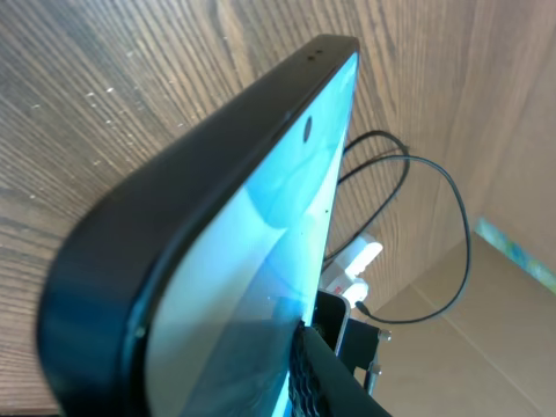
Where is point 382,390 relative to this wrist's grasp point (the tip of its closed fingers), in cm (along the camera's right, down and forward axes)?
(25.1, 39.0, 79.9)

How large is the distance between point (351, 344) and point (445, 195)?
21.25 inches

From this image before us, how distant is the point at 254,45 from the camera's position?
0.784 ft

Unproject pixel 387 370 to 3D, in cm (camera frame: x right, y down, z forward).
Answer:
(25.6, 38.2, 91.1)

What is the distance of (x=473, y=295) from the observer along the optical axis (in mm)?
942

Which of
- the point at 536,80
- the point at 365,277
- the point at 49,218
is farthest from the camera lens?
the point at 365,277

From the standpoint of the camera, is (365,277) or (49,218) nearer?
(49,218)

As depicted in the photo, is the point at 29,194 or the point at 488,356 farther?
the point at 488,356

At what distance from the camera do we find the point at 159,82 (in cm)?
21.5

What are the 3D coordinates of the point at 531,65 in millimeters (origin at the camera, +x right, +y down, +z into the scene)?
(328, -186, 517)

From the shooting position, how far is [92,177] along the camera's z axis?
22.9 centimetres

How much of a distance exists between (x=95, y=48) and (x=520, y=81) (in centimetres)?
55.0

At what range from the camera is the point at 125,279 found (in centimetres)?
3.5

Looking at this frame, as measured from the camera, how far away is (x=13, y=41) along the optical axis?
0.521 feet

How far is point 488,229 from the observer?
3.191ft

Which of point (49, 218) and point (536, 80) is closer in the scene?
point (49, 218)

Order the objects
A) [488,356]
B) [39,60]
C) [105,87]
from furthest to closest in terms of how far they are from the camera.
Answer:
[488,356]
[105,87]
[39,60]

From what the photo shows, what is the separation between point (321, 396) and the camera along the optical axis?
6.2cm

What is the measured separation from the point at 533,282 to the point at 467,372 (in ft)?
0.865

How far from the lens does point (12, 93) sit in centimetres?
17.1

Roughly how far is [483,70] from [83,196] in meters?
0.444

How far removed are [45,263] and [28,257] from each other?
14 mm

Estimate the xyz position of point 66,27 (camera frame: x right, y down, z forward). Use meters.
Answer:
(-0.100, -0.086, 0.168)

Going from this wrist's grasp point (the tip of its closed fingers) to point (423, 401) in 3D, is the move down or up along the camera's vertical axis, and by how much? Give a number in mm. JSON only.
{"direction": "down", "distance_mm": 398}

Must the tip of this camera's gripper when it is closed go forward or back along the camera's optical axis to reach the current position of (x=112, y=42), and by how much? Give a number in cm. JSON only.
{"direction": "forward", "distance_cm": 9.0}

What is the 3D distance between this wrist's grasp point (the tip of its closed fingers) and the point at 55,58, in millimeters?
166
